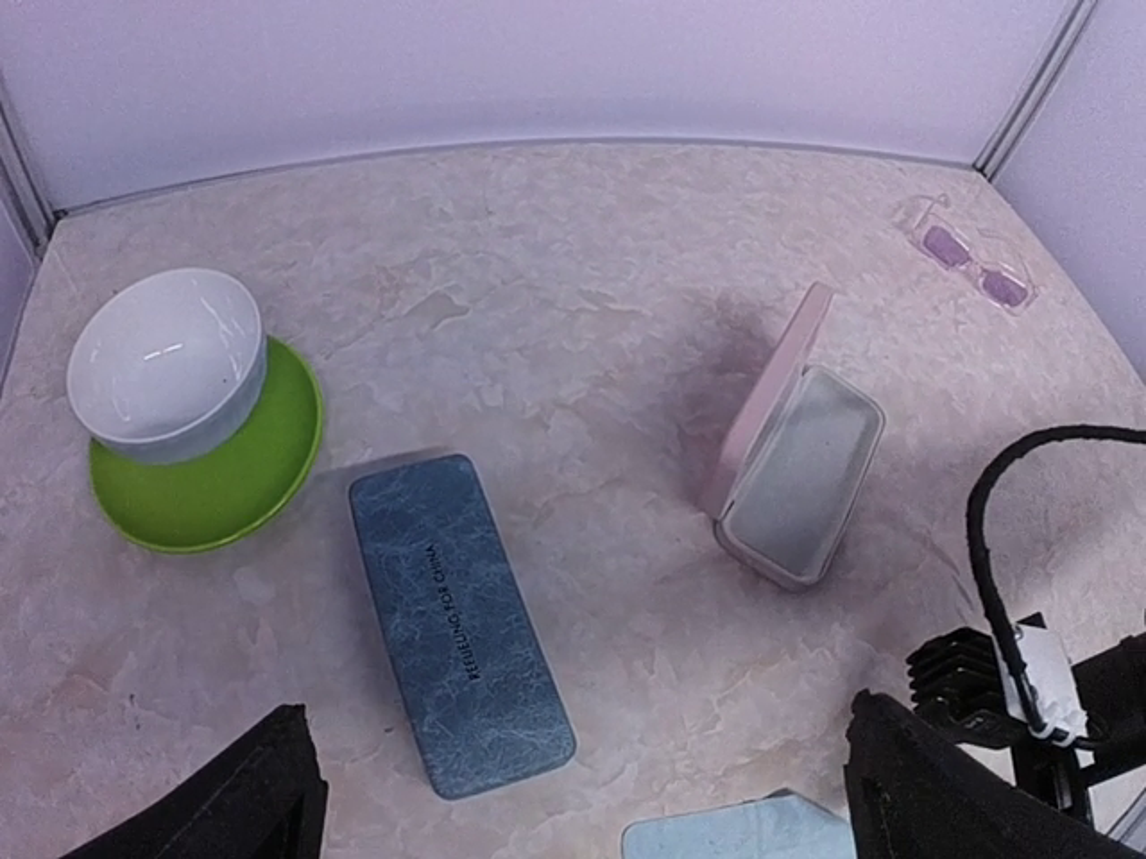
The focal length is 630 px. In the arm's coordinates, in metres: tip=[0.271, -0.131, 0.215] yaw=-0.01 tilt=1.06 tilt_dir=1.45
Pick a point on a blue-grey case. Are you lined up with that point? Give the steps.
Blue-grey case: at (475, 680)
Spot straight below the gripper: (506, 782)
Gap right in the picture ≈ -0.014 m
Gap up in the picture ≈ 0.045 m
Picture right, in the arm's axes = (cos(yaw), sin(yaw)) = (cos(-0.01), sin(-0.01)) = (1.000, -0.010)
Picture up, in the arm's axes = (-sin(yaw), cos(yaw)) = (0.010, 1.000)
Move = gap right × picture right + gap up × picture up = -0.014 × (1.000, -0.010) + 0.045 × (0.010, 1.000) = (-0.014, 0.045) m
Target = tip + move = (0.271, -0.131) + (-0.014, 0.045) = (0.257, -0.086) m
Length of the move = √((-0.014)² + 0.045²) = 0.047 m
Lined up (within 0.02 m)? 0.047 ≥ 0.02, so no
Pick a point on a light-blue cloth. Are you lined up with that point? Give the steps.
Light-blue cloth: at (781, 827)
Spot straight below the gripper: (506, 782)
Gap right in the picture ≈ 0.141 m
Gap up in the picture ≈ -0.031 m
Picture right, in the arm's axes = (cos(yaw), sin(yaw)) = (cos(-0.01), sin(-0.01)) = (1.000, -0.010)
Picture up, in the arm's axes = (-sin(yaw), cos(yaw)) = (0.010, 1.000)
Move = gap right × picture right + gap up × picture up = 0.141 × (1.000, -0.010) + (-0.031) × (0.010, 1.000) = (0.141, -0.032) m
Target = tip + move = (0.271, -0.131) + (0.141, -0.032) = (0.412, -0.163) m
Length of the move = √(0.141² + (-0.032)²) = 0.145 m
Lined up (within 0.02 m)? 0.145 ≥ 0.02, so no
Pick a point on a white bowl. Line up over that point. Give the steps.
White bowl: at (169, 362)
Spot straight below the gripper: (506, 782)
Gap right in the picture ≈ -0.212 m
Gap up in the picture ≈ 0.208 m
Picture right, in the arm's axes = (cos(yaw), sin(yaw)) = (cos(-0.01), sin(-0.01)) = (1.000, -0.010)
Picture up, in the arm's axes = (-sin(yaw), cos(yaw)) = (0.010, 1.000)
Move = gap right × picture right + gap up × picture up = -0.212 × (1.000, -0.010) + 0.208 × (0.010, 1.000) = (-0.210, 0.210) m
Target = tip + move = (0.271, -0.131) + (-0.210, 0.210) = (0.061, 0.079) m
Length of the move = √((-0.210)² + 0.210²) = 0.297 m
Lined up before the move (within 0.02 m)? 0.297 ≥ 0.02, so no
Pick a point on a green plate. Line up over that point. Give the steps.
Green plate: at (192, 505)
Spot straight below the gripper: (506, 782)
Gap right in the picture ≈ -0.178 m
Gap up in the picture ≈ 0.129 m
Picture right, in the arm's axes = (cos(yaw), sin(yaw)) = (cos(-0.01), sin(-0.01)) = (1.000, -0.010)
Picture up, in the arm's axes = (-sin(yaw), cos(yaw)) = (0.010, 1.000)
Move = gap right × picture right + gap up × picture up = -0.178 × (1.000, -0.010) + 0.129 × (0.010, 1.000) = (-0.177, 0.131) m
Target = tip + move = (0.271, -0.131) + (-0.177, 0.131) = (0.094, 0.000) m
Length of the move = √((-0.177)² + 0.131²) = 0.220 m
Lined up before the move (within 0.02 m)? 0.220 ≥ 0.02, so no
